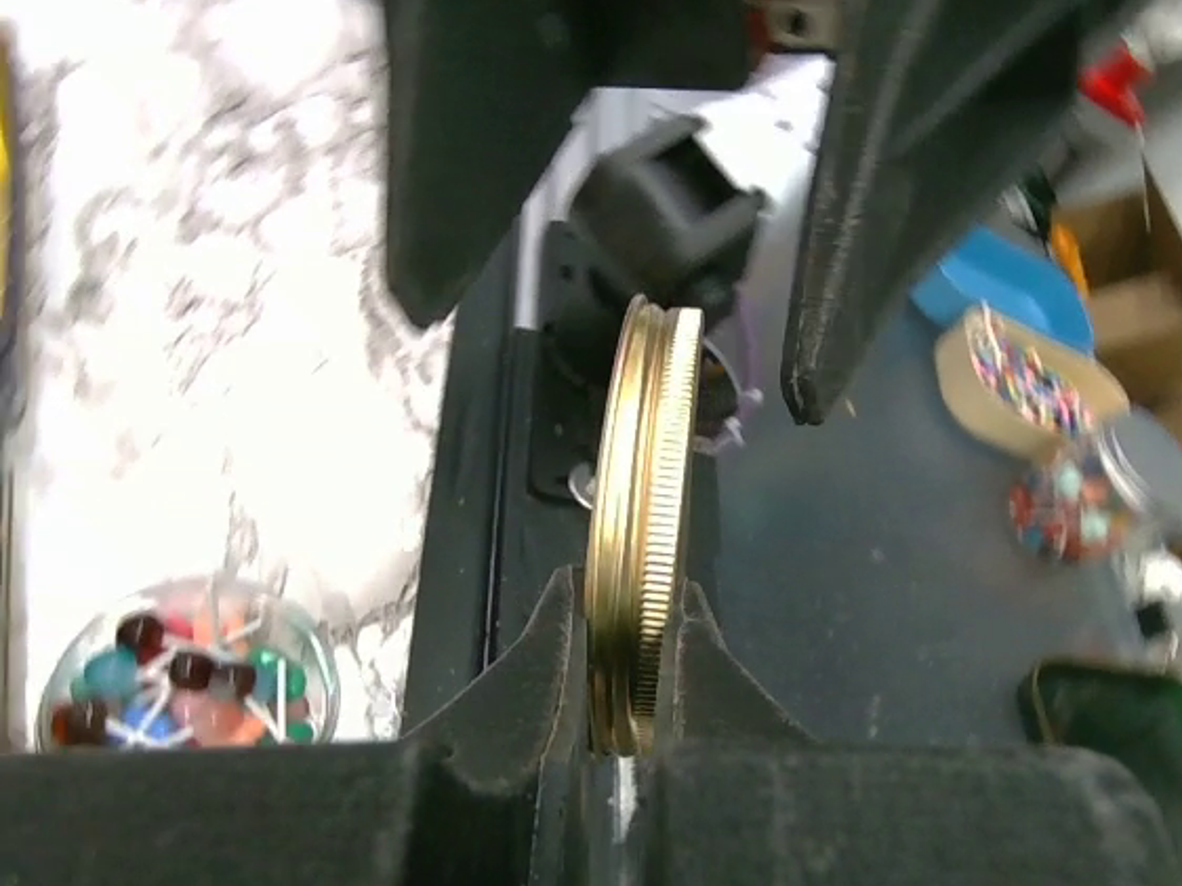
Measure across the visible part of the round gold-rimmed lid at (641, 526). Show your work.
Physical size ≈ 1.3 cm
Opposite edges: (591, 521), (683, 531)
Apparent size = √((683 - 591)² + (531 - 521)²) = 93 px
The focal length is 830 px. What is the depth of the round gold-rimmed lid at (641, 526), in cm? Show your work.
Distance from the camera = focal length × physical size / apparent size = 830 × 1.3 / 93 = 11.6 cm
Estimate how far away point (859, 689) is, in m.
0.468
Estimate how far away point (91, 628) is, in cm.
25.6
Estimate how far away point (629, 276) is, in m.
0.369
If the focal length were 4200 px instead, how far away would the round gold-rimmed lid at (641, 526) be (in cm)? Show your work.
Distance from the camera = focal length × physical size / apparent size = 4200 × 1.3 / 93 = 58.7 cm
